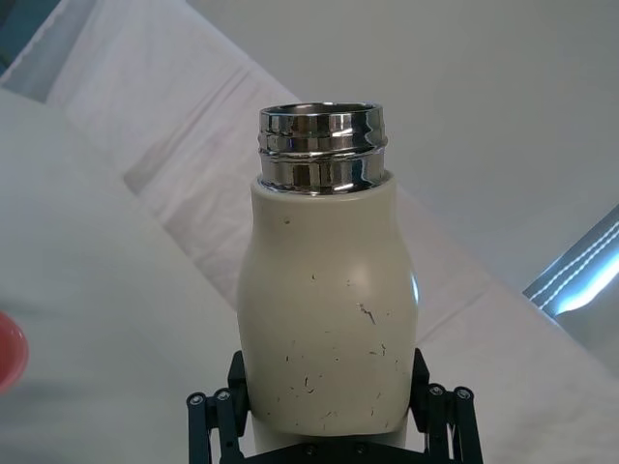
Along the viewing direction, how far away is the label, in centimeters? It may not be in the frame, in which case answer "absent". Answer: absent
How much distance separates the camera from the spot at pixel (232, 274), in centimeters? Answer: About 66.2 cm.
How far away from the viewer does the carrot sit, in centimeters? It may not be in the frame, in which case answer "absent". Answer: absent
